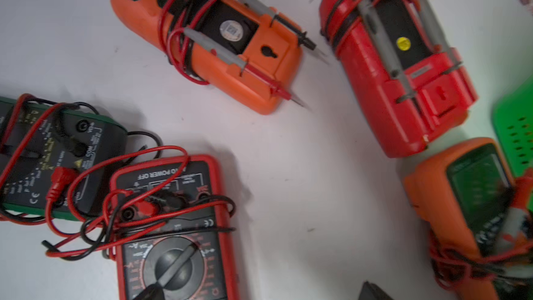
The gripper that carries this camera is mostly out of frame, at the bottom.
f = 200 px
1. Robot, how far forward along the tool axis is the red meter at (409, 91) from your fingertips?
[A] 0.124 metres
[B] 0.239 metres
A
2. Estimate the distance from the fingertips to the orange meter at (441, 199).
[A] 0.314 metres
[B] 1.085 metres
[C] 0.584 metres
[D] 0.169 metres
D
3. What is the forward (approach-axis) distance from the jaw tips to the red case at (182, 249)?
[A] 0.035 metres
[B] 0.050 metres
B
4. what in-plane offset gets the end effector aligned with the red meter at (409, 91) in the wrist cam view
[A] 0.124 metres to the right; 0.071 metres down
[B] 0.124 metres to the left; 0.071 metres down
[C] 0.124 metres to the left; 0.071 metres up
[D] 0.124 metres to the right; 0.071 metres up
D
